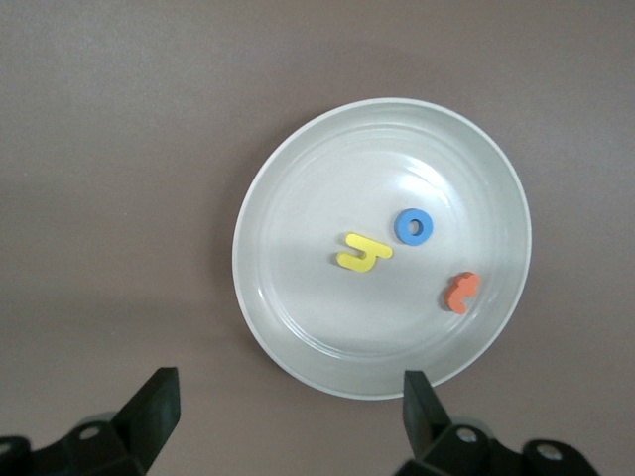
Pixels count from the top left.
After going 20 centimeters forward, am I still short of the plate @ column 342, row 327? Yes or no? No
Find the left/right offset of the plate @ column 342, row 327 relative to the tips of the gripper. Approximately 2.8 centimeters right.
